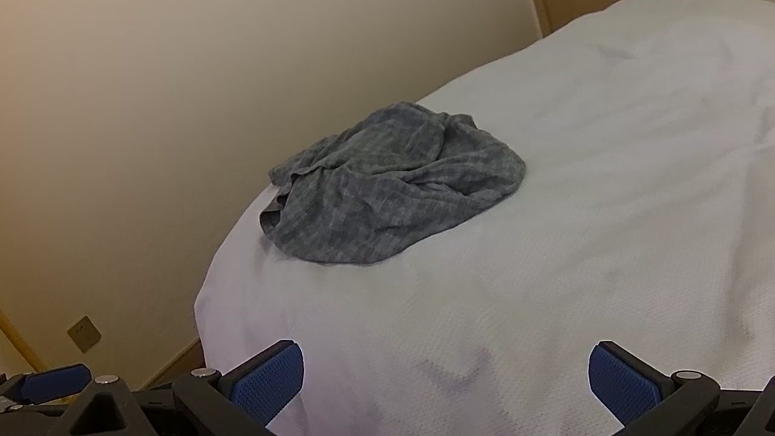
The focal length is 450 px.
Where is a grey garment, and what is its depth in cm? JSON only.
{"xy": [387, 183], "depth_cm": 41.9}
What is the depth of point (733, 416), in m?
0.08
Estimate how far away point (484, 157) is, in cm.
45.2
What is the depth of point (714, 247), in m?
0.31
